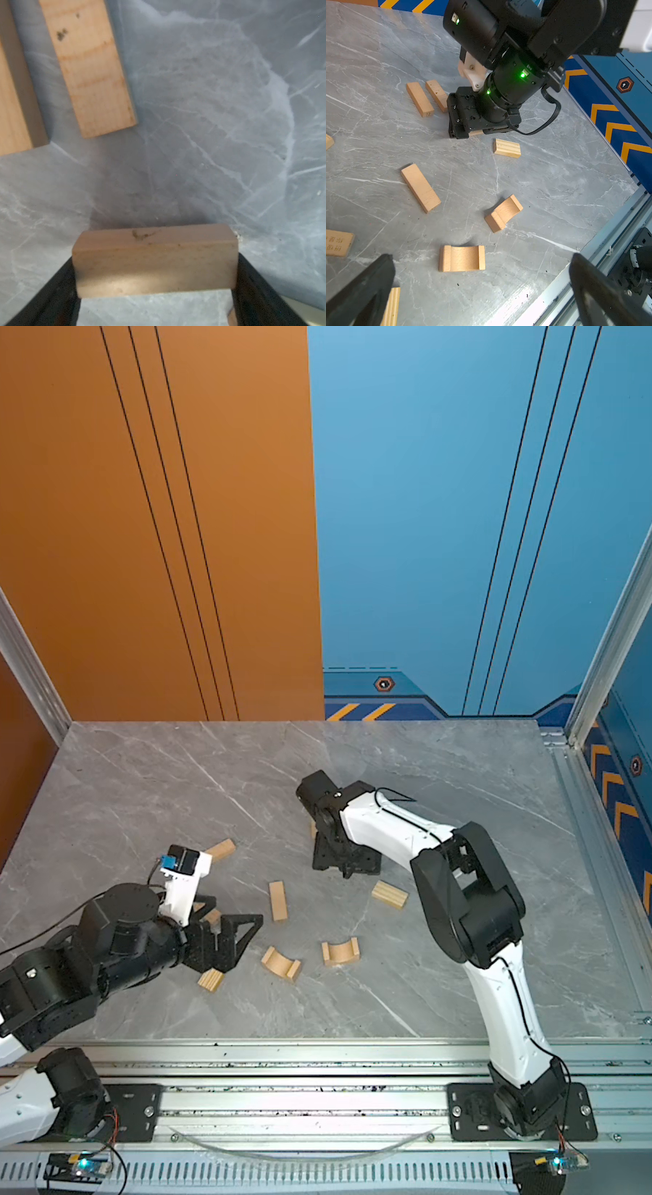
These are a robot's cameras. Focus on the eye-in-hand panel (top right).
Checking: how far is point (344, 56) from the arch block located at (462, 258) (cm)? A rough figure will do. about 42 cm
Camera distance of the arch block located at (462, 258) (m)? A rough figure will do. about 0.27 m
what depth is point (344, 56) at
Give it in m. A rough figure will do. about 0.35 m
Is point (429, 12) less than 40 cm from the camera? no
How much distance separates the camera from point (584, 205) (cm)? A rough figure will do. about 43 cm
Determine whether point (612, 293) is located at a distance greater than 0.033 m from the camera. yes
